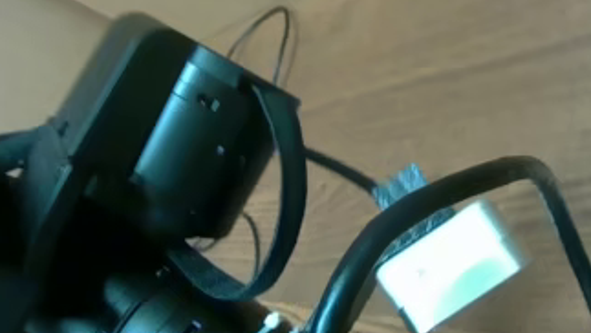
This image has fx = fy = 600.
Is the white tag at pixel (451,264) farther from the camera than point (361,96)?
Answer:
No.
